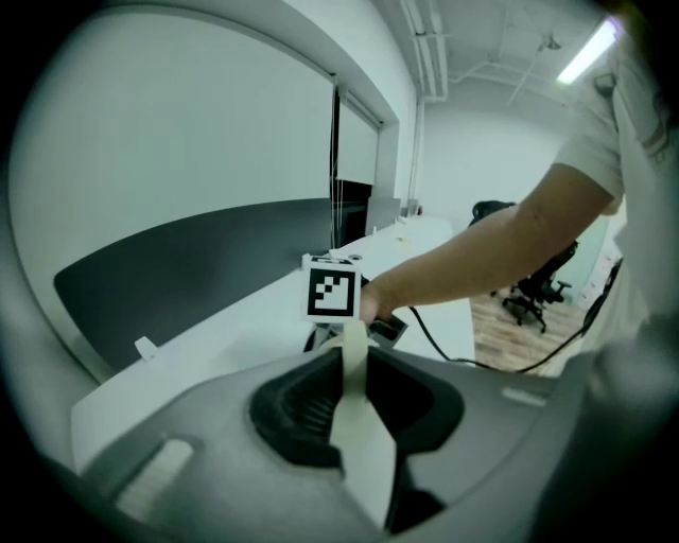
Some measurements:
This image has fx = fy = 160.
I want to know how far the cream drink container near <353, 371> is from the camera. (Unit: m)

about 0.096 m

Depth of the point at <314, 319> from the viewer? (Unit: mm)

about 158 mm

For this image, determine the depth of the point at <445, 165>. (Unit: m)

about 2.061 m

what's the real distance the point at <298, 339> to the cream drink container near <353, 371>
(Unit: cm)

about 25.9 cm

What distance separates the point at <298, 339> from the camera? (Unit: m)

about 0.318 m

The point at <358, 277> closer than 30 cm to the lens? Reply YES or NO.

YES

